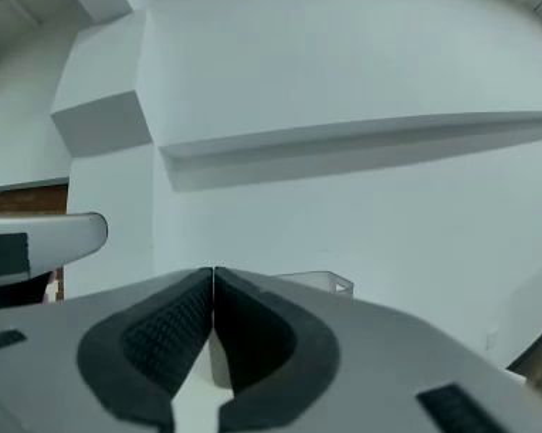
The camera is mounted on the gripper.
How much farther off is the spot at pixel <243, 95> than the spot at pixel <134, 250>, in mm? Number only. 106
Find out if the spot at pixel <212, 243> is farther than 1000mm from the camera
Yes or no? no
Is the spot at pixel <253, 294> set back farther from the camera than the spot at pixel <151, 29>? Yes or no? no
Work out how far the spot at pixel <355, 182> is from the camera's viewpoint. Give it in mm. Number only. 873
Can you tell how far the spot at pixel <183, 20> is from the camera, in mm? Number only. 740
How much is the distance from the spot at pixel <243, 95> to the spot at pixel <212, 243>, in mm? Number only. 579
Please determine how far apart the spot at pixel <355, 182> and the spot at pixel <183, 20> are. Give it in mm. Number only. 1147
